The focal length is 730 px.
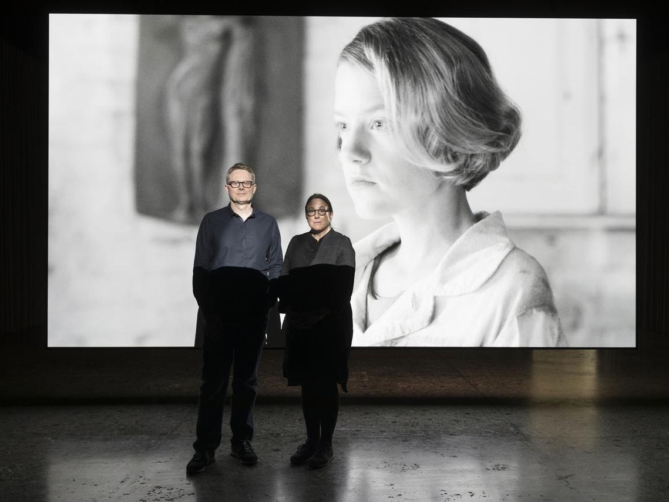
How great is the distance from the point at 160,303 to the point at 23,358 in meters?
2.87

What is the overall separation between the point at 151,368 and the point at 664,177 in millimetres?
7508

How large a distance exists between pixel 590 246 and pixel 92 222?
161 inches

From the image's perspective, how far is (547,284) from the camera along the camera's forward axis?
600 centimetres

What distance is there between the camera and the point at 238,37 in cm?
607

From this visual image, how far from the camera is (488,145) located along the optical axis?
19.8 ft

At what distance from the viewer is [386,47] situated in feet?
19.9

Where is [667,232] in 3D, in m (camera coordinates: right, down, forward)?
(4.71, -0.26, 10.24)

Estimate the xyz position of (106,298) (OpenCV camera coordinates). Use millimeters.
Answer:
(-1867, 388, 6039)

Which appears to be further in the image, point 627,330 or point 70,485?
point 627,330

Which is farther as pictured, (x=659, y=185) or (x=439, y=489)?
(x=659, y=185)

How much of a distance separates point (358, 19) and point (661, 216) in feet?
21.0

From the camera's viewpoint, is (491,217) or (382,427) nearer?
(382,427)

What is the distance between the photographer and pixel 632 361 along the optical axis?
7856 mm

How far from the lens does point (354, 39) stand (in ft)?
20.0

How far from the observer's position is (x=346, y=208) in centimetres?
612

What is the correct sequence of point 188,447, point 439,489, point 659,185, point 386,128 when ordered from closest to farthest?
point 439,489 < point 188,447 < point 386,128 < point 659,185

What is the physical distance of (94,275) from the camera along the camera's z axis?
6.04 meters

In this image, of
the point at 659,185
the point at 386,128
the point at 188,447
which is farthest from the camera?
the point at 659,185

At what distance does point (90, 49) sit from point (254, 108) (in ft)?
4.62

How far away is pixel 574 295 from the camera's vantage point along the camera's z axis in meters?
5.99

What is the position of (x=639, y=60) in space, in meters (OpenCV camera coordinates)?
(4.31, -2.69, 10.24)

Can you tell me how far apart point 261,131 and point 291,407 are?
225 centimetres
